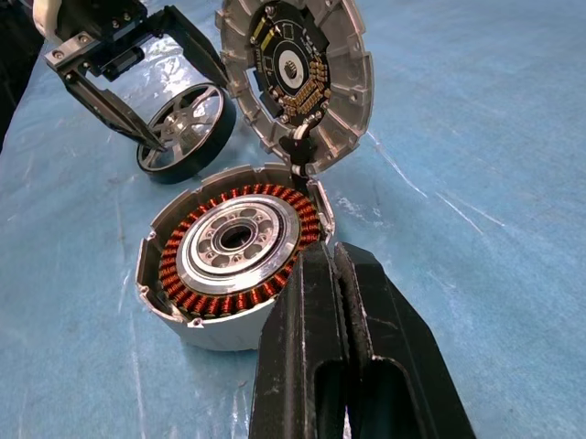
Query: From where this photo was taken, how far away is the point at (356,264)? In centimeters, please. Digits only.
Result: 8
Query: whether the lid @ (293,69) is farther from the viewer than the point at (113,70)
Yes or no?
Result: no
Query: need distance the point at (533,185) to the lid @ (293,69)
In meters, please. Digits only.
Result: 0.13
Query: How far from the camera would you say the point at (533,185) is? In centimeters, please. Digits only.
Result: 17
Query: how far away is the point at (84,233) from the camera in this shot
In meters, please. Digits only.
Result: 0.23
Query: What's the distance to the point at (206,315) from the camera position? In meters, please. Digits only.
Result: 0.14
